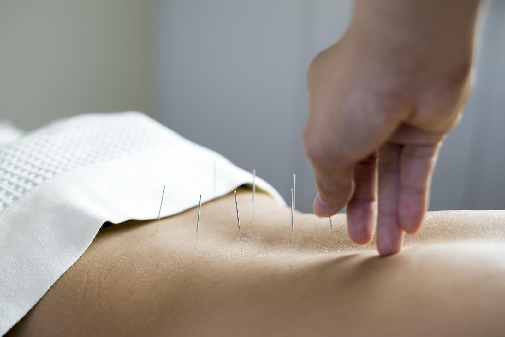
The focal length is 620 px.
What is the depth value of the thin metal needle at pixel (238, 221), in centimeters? 42.5 centimeters.
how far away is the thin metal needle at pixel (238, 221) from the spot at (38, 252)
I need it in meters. 0.132 meters.
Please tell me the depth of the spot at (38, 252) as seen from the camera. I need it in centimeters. 39.8 centimeters.
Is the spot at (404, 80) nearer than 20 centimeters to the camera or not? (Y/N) N.
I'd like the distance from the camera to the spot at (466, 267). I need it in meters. 0.304 meters.
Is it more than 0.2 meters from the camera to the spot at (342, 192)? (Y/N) Y.
